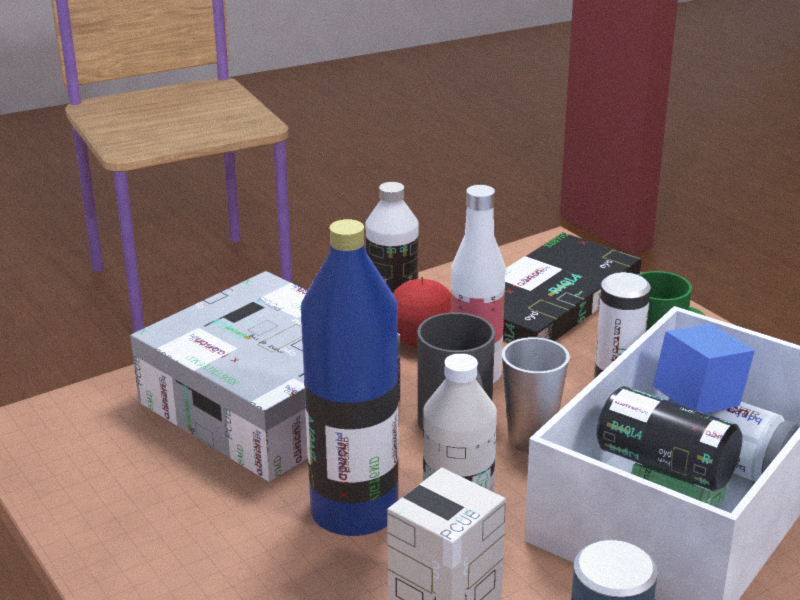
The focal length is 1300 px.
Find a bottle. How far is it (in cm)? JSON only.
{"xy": [460, 425], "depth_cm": 119.3}
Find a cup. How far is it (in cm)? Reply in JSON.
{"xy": [532, 388], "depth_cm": 132.1}
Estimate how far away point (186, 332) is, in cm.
141.6
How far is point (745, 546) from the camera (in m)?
1.14
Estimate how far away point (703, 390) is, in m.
1.27
